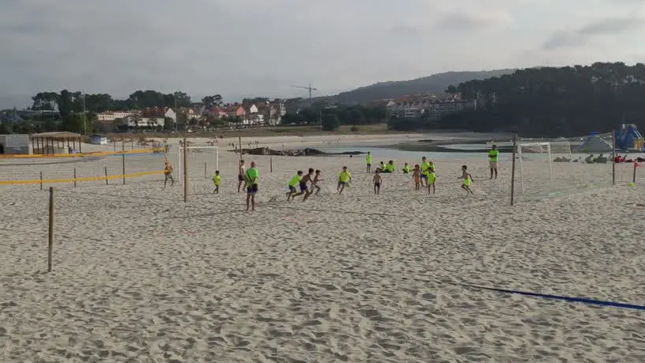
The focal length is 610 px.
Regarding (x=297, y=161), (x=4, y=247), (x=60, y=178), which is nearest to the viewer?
(x=4, y=247)

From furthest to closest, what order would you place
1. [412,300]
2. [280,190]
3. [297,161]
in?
[297,161] > [280,190] > [412,300]

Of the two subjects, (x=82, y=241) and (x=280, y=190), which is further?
(x=280, y=190)

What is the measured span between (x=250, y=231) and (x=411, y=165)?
21.0 metres

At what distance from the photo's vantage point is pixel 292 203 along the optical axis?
15708mm

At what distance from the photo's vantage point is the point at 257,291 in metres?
7.07

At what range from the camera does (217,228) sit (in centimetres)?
1180

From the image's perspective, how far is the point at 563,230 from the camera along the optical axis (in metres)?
11.3

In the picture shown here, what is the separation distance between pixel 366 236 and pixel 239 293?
13.8 feet

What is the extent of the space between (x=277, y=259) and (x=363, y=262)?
126 cm

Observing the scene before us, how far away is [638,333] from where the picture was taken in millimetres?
5645

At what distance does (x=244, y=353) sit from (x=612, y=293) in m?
4.35

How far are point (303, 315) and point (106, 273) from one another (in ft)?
10.9

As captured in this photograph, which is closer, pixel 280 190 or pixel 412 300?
pixel 412 300

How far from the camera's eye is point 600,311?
630 cm

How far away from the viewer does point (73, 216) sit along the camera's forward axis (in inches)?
535

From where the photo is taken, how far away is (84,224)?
12398 millimetres

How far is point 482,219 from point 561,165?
20.8 m

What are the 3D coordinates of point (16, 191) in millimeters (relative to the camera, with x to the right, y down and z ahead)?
(-9867, 332, 18930)

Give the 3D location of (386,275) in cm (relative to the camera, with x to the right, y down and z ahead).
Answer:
(82, 121, 783)

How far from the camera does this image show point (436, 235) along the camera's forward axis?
1081cm

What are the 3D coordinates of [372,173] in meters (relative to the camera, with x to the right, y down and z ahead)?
(2.17, -0.33, 26.79)
